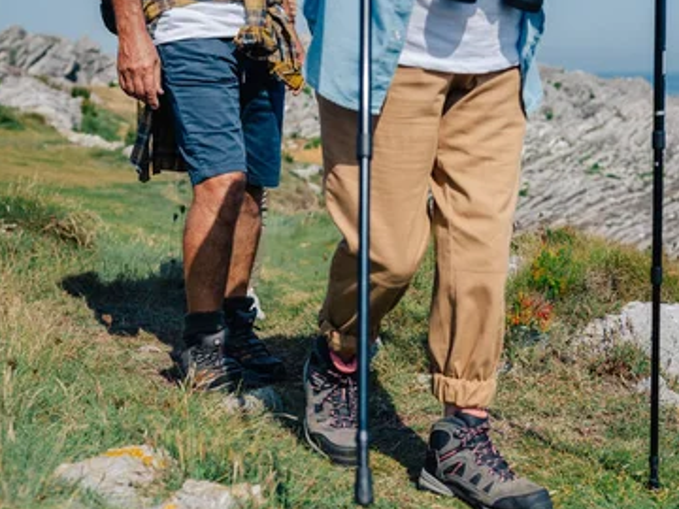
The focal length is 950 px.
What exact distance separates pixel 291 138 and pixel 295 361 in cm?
2261

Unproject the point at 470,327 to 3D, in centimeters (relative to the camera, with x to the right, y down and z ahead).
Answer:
(42, 23, 304)

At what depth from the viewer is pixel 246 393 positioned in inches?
156

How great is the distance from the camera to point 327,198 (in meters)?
3.19

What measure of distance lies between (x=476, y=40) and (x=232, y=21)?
4.20 ft

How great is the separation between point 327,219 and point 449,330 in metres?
6.65

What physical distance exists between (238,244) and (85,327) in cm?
96

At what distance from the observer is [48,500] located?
246 cm

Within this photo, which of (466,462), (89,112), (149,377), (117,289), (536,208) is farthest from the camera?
(89,112)

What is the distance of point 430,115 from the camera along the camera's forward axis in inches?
118

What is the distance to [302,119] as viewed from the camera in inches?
1194

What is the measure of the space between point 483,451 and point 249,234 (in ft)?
5.94

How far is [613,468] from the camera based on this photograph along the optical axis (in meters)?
3.43

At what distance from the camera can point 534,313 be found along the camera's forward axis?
16.9ft

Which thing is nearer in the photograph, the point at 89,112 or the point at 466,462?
the point at 466,462

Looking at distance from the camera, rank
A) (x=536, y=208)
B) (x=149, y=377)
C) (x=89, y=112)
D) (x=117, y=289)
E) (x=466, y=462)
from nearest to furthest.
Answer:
(x=466, y=462), (x=149, y=377), (x=117, y=289), (x=536, y=208), (x=89, y=112)

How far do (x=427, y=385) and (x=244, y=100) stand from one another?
1.56 metres

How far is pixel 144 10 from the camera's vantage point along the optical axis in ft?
12.7

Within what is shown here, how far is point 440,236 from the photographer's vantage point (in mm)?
3090

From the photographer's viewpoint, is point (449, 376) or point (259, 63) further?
point (259, 63)

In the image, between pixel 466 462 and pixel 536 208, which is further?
pixel 536 208

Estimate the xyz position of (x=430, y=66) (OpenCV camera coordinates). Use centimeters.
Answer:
(29, -58, 295)

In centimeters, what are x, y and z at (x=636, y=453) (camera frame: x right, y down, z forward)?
(114, 77, 356)
